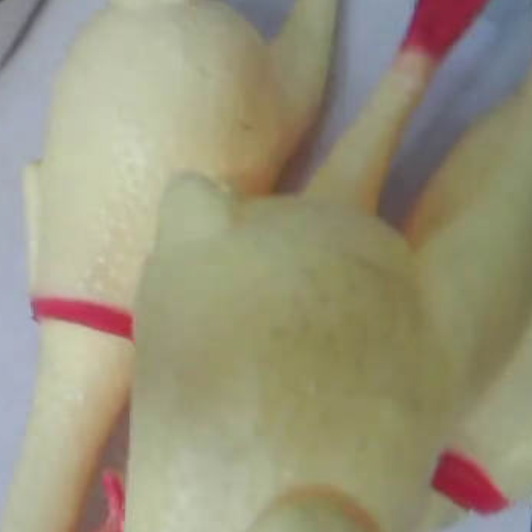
<question>How far off is the topmost chicken located at <279, 386> from the fingertips in each gripper direction?</question>
<answer>right: 0.008 m, up: 0.006 m and forward: 0.030 m</answer>
